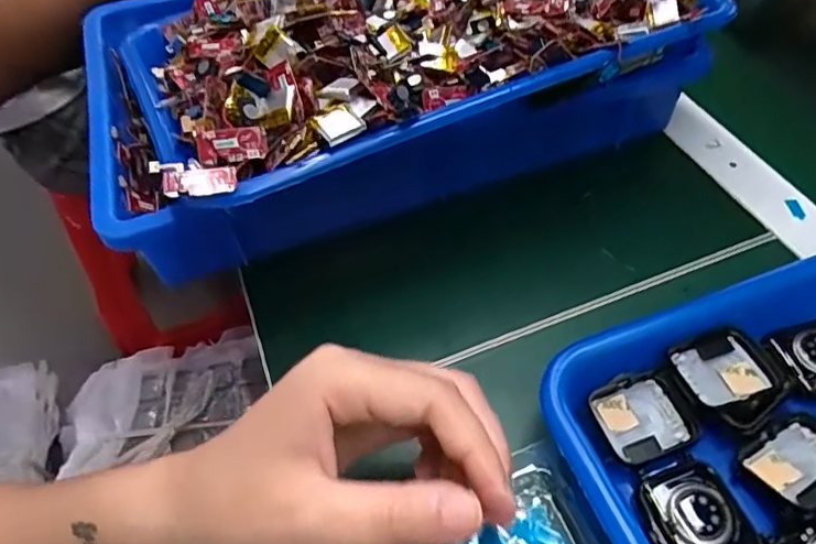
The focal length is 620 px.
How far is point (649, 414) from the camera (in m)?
0.264
